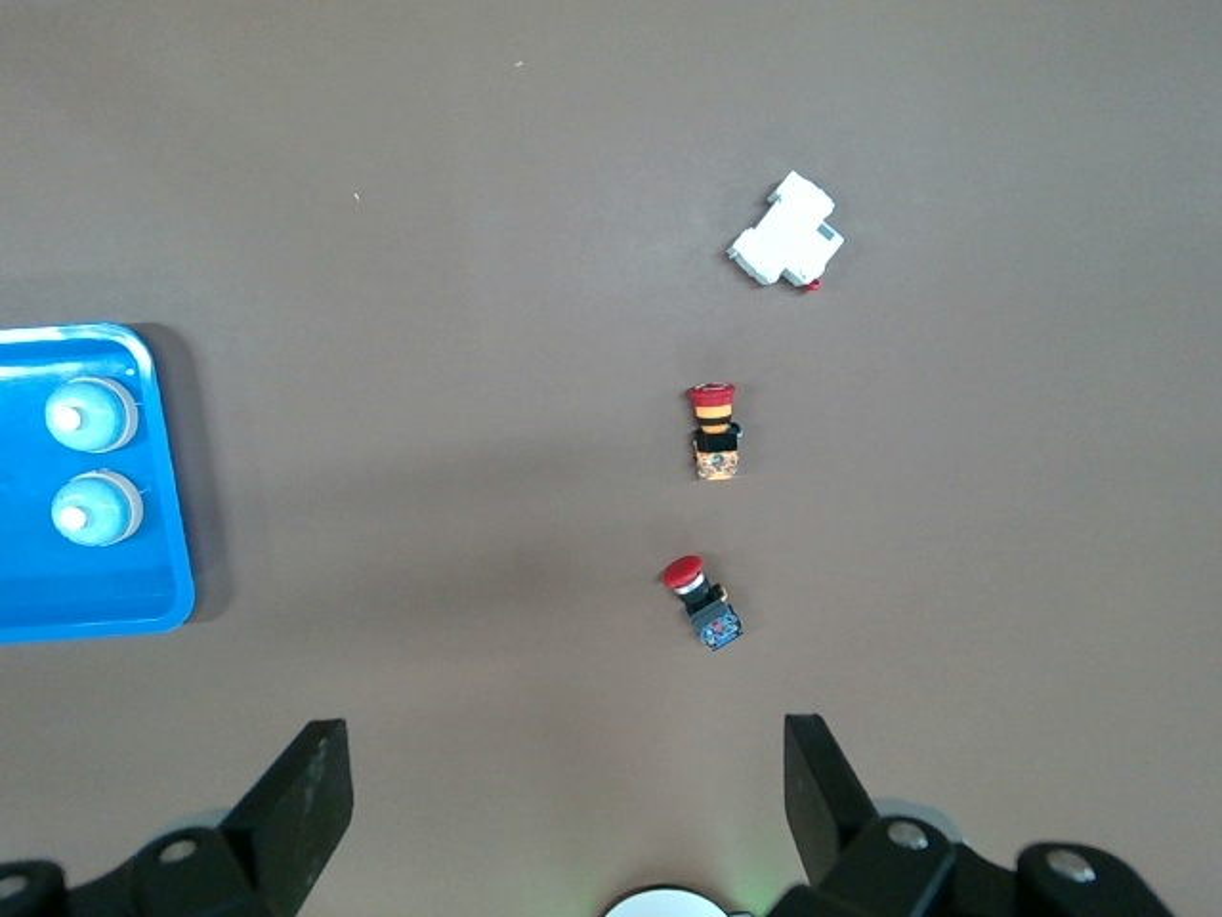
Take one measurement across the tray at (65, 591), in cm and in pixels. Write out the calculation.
True span ≈ 26.5 cm
Opposite edges: (76, 324), (98, 635)
Span in the image = √((98 − 76)² + (635 − 324)²) = 312 px
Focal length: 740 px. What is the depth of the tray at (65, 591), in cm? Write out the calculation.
Depth = focal length × true span / span in the image = 740 × 26.5 / 312 = 62.9 cm
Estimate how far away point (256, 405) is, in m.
0.63
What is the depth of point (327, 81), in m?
0.58
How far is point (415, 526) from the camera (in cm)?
64.7
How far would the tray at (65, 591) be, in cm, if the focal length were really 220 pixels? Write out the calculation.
Depth = focal length × true span / span in the image = 220 × 26.5 / 312 = 18.7 cm
